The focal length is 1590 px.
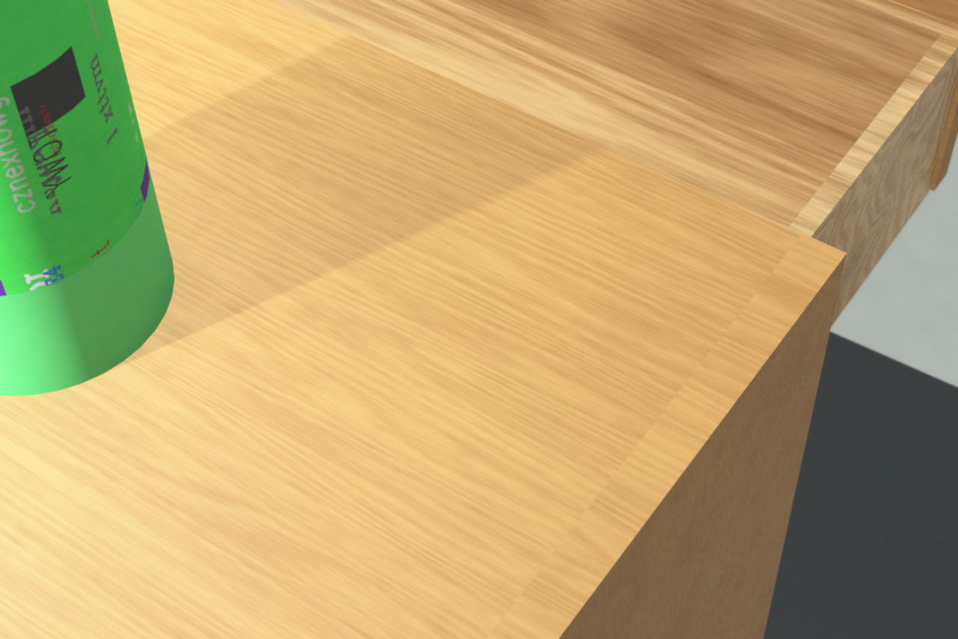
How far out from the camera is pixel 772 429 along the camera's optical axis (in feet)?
1.560

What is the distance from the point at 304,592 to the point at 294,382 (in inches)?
2.61

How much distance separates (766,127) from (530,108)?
9.9 cm

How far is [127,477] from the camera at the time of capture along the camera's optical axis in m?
0.413

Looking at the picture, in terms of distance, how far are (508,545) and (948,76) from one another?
11.22 inches

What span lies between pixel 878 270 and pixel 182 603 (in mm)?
1962

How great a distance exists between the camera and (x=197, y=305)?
1.482ft

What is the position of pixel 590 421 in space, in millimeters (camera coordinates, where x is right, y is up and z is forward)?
(30, -27, 421)

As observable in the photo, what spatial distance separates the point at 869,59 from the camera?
1.980ft

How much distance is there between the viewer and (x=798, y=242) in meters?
0.461

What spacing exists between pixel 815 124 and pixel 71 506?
0.358 m

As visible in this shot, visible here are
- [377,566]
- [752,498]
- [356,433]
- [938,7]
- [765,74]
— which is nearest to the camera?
[377,566]

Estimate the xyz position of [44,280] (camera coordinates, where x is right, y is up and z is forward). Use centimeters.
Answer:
(-11.0, 1.0, 40.2)

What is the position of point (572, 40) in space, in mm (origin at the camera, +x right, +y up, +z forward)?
(41, 122, 693)

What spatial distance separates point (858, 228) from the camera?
0.562 m

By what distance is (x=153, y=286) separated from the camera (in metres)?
0.438

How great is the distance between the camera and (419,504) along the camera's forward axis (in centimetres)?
40.5

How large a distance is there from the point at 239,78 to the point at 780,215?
230mm

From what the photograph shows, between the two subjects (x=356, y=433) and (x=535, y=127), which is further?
(x=535, y=127)

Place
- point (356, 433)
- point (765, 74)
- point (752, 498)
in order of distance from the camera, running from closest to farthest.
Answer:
point (356, 433) → point (752, 498) → point (765, 74)

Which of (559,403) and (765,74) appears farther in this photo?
(765,74)

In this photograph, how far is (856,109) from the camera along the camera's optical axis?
62.3cm
